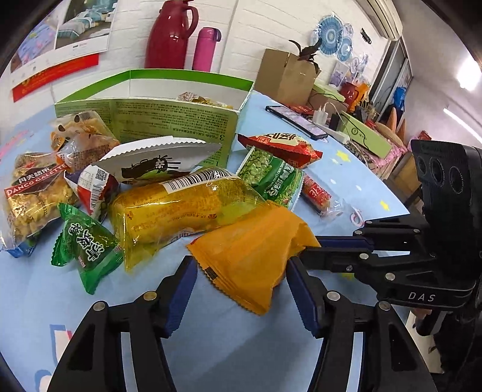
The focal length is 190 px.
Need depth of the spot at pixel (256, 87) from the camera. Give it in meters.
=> 0.734m
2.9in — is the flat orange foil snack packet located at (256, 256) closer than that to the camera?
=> nope
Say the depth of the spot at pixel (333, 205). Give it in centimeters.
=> 17.9cm
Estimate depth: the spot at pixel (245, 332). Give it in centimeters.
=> 9.9cm
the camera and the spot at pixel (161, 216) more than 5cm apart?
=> yep
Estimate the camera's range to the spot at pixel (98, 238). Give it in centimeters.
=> 8.7cm
